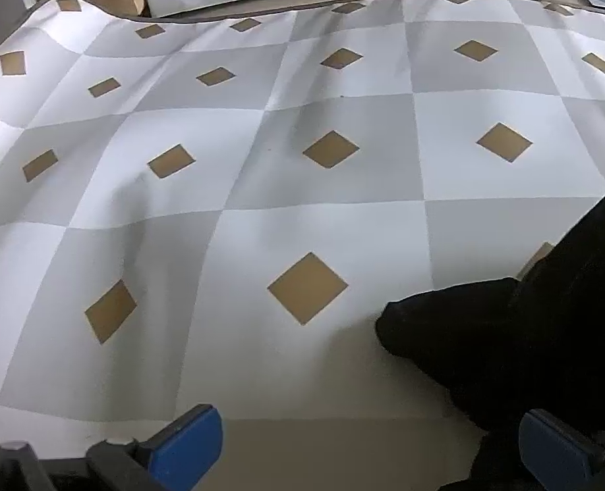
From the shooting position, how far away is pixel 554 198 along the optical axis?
1.225 feet

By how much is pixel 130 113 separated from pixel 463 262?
0.447 m

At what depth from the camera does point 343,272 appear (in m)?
0.339

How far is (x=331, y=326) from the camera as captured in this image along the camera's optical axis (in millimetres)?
310

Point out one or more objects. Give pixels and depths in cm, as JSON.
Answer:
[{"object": "checkered tablecloth", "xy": [234, 170], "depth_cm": 47.6}]

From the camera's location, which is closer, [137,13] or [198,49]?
[198,49]

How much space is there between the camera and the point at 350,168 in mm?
449

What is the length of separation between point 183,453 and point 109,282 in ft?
1.031

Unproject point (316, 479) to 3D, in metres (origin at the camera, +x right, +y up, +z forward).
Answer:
(0.005, -0.127, 0.247)

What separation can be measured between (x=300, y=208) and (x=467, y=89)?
25.3 centimetres

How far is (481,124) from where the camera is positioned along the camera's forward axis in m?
0.464

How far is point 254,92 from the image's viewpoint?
58.9 cm

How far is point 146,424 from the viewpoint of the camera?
298 millimetres

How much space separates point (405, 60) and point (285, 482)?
1.631 feet

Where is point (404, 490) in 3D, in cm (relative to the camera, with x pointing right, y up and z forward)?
(5.2, -13.0, 23.3)

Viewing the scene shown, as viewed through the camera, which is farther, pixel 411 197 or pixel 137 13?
pixel 137 13

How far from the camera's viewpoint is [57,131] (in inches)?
22.35

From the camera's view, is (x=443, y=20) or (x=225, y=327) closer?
(x=225, y=327)
